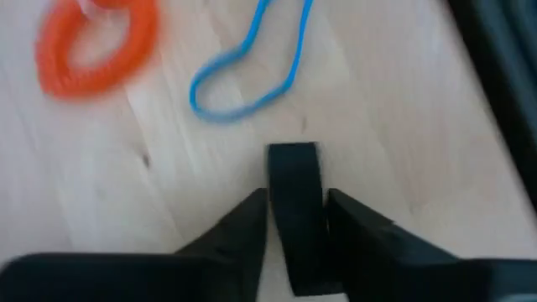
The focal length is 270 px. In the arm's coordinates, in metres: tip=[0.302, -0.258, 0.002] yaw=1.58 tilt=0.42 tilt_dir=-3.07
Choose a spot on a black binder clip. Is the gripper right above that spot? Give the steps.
Black binder clip: at (295, 181)
Spot straight below the gripper: (295, 201)
Gap right in the image: about -0.001 m
Gap up in the image: about 0.008 m
Image right, in the arm's axes = (cos(yaw), sin(yaw)) = (cos(1.58), sin(1.58)) = (-0.009, 1.000)
Image up, in the arm's axes = (-sin(yaw), cos(yaw)) = (-1.000, -0.009)
Move = gap right * image right + gap up * image up = -0.001 * (-0.009, 1.000) + 0.008 * (-1.000, -0.009) = (-0.008, -0.001) m
Goal = tip + move = (0.302, -0.258) + (-0.008, -0.001) = (0.294, -0.259) m
Distance to move = sqrt((-0.008)^2 + (-0.001)^2) = 0.008 m
Lined up (within 0.02 m)? 0.008 < 0.02, so yes
